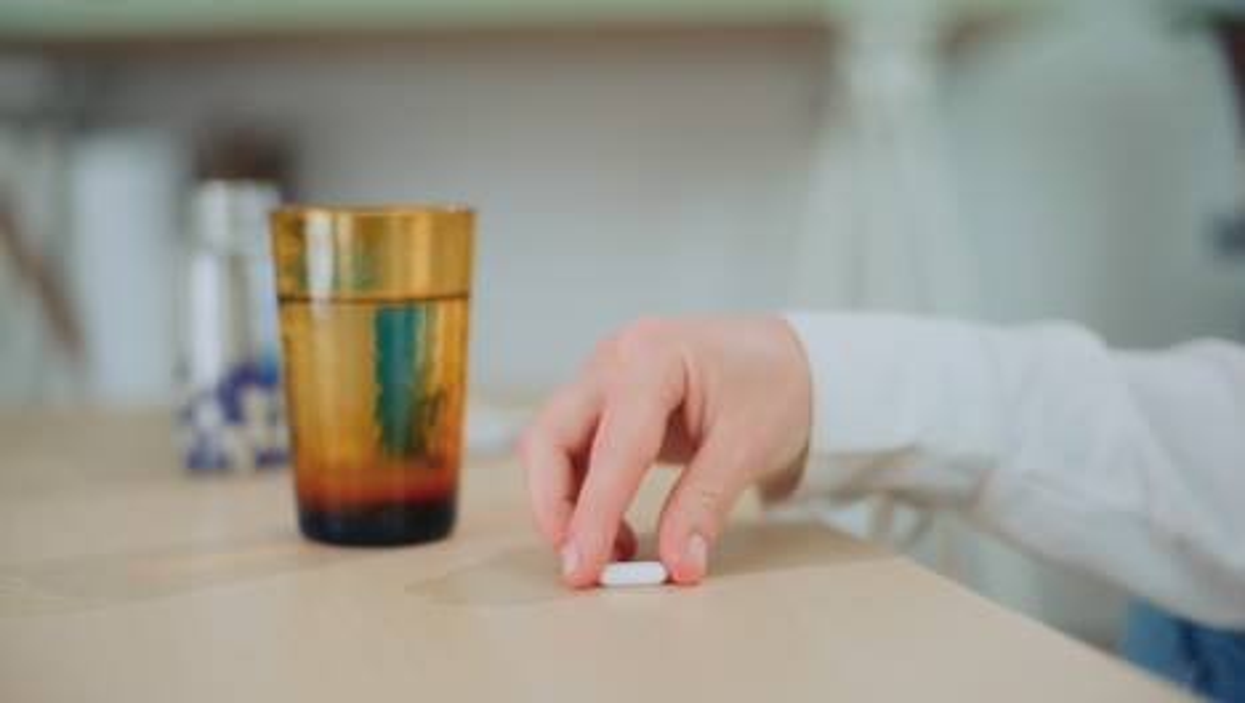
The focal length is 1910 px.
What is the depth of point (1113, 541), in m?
0.80
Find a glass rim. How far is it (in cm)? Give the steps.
Location: (373, 211)
Edge pixels: (272, 211), (474, 209)
Size in pixels = √((474 - 272)² + (211 - 209)²) = 202 px
True size ≈ 7.7 cm
Depth = focal length × true size / size in pixels = 1910 × 7.7 / 202 = 72.8 cm
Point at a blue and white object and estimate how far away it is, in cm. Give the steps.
Location: (232, 336)
Edge pixels: (230, 182), (232, 469)
Size in pixels = √((232 - 230)² + (469 - 182)²) = 287 px
True size ≈ 14.1 cm
Depth = focal length × true size / size in pixels = 1910 × 14.1 / 287 = 93.8 cm
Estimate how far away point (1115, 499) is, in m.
0.80
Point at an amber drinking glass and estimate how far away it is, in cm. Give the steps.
Location: (373, 366)
Edge pixels: (371, 209), (379, 544)
Size in pixels = √((379 - 371)² + (544 - 209)²) = 335 px
True size ≈ 13.0 cm
Depth = focal length × true size / size in pixels = 1910 × 13.0 / 335 = 74.1 cm
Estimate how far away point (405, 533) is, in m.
0.75
